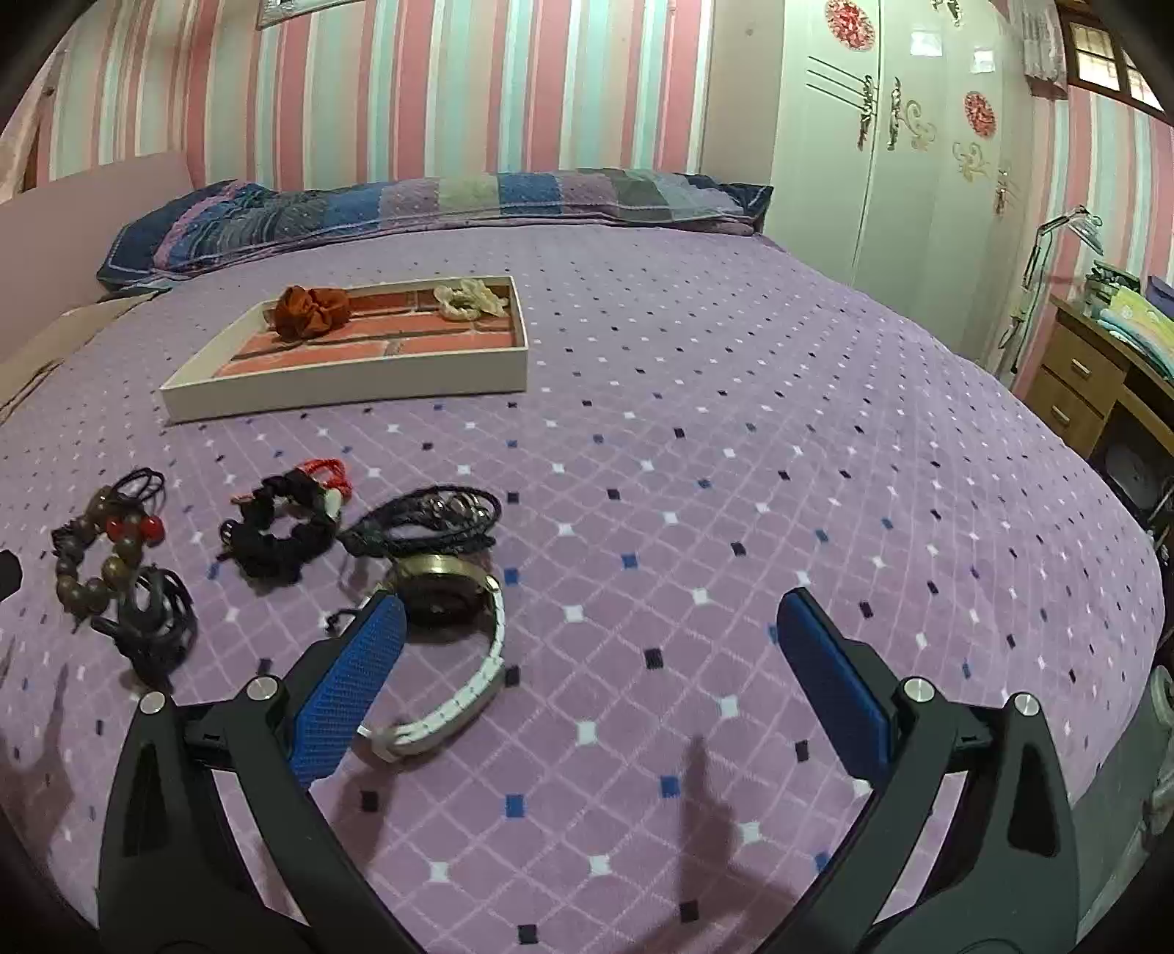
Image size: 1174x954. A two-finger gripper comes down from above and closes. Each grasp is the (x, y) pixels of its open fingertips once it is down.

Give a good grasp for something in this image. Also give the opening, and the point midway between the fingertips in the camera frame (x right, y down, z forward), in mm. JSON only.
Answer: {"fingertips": [[238, 511], [346, 538]], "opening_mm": 80, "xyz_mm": [-153, 29, 194]}

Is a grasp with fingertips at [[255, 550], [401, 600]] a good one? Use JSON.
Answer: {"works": false, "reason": "finger_hits_object"}

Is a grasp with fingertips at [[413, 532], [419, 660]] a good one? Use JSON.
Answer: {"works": true}

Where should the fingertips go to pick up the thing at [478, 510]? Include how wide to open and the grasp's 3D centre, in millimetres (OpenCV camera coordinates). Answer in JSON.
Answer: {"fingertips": [[346, 558], [536, 604]], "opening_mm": 88, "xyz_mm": [-63, 46, 174]}

